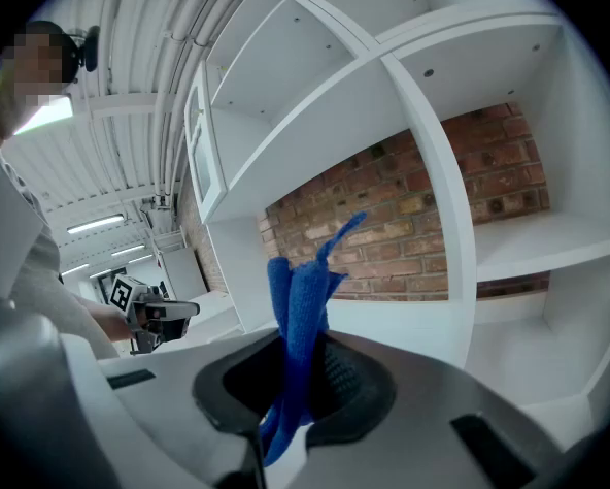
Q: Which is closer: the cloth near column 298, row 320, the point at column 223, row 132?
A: The cloth near column 298, row 320 is nearer the lens.
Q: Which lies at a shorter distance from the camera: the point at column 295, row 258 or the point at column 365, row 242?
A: Going with the point at column 365, row 242.
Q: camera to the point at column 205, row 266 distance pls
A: Depth: 197.3 cm.
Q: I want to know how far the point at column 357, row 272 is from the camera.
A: I'd say 53.1 cm.
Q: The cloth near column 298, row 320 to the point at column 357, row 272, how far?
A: Approximately 48.8 cm.
